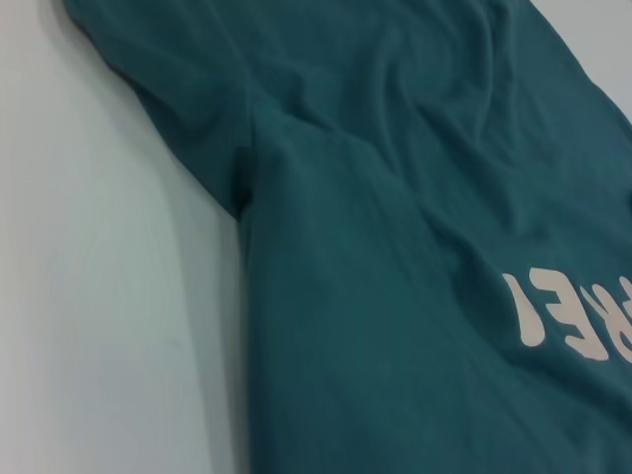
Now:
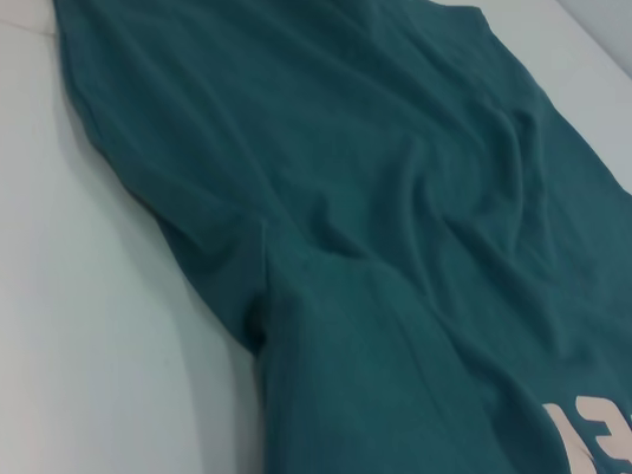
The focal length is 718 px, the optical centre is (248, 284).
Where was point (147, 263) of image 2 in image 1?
[133, 133]
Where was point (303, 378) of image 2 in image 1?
[281, 237]
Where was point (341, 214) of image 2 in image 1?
[318, 95]
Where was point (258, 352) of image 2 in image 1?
[240, 217]
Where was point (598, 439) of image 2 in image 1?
[548, 306]
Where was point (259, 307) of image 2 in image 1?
[240, 175]
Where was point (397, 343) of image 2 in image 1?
[368, 211]
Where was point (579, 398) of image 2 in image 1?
[533, 270]
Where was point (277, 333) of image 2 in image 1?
[257, 198]
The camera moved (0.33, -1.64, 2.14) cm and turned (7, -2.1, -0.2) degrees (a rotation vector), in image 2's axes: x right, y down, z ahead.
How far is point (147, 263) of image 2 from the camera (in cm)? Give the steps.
Match in image 1: (133, 133)
Lens distortion: small
Corrected for the turn = (133, 133) rotated by (-7, 2.1, 0.2) degrees = (162, 223)
Parallax in y = 223 - 263 = -40 px
Pixels from centre = 223 - 284 = -61 px
Depth = (focal length × move down - pixels from centre × move ahead) / parallax = (718 × (-1.64) - (-61) × 2.14) / (-40) = (-1177.52 - (-130.54)) / (-40) = -1046.98 / (-40) = 26.2 cm
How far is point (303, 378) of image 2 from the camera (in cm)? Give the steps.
Match in image 1: (281, 237)
Lens distortion: small
Corrected for the turn = (281, 237) rotated by (-7, 2.1, 0.2) degrees = (307, 325)
Parallax in y = 325 - 378 = -53 px
Pixels from centre = 325 - 284 = 41 px
Depth = (focal length × move down - pixels from centre × move ahead) / parallax = (718 × (-1.64) - 41 × 2.14) / (-53) = (-1177.52 - 87.74) / (-53) = -1265.26 / (-53) = 23.9 cm
